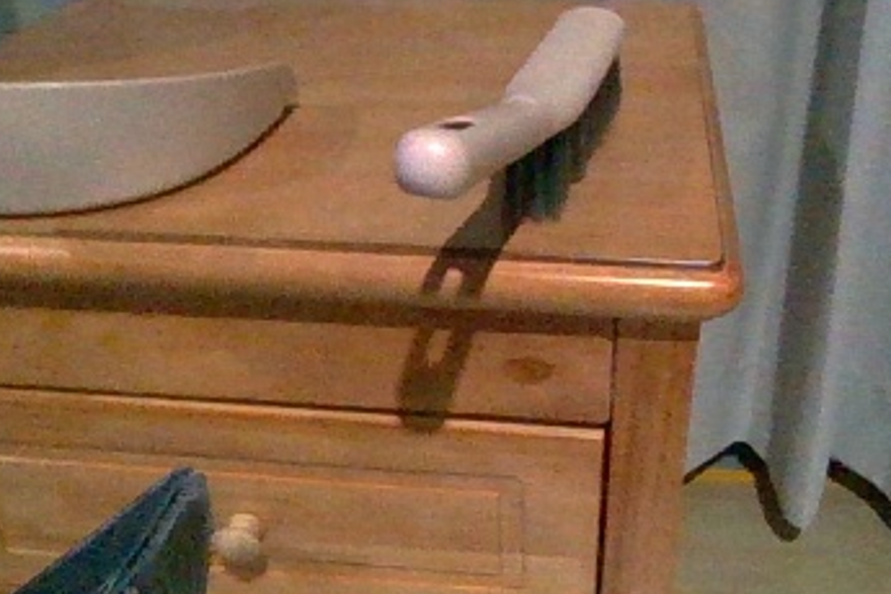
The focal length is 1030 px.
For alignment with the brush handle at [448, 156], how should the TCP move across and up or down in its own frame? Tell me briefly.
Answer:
Move 1.4 inches to the left and 2.2 inches down.
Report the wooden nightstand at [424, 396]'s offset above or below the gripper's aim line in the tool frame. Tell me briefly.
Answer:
Shift 8.9 inches down.
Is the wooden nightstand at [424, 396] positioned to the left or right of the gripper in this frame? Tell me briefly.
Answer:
Left!
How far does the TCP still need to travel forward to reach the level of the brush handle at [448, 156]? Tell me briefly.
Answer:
8.4 inches in the pointing direction.
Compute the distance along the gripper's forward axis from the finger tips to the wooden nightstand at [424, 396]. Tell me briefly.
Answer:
That'd be 12.6 inches.
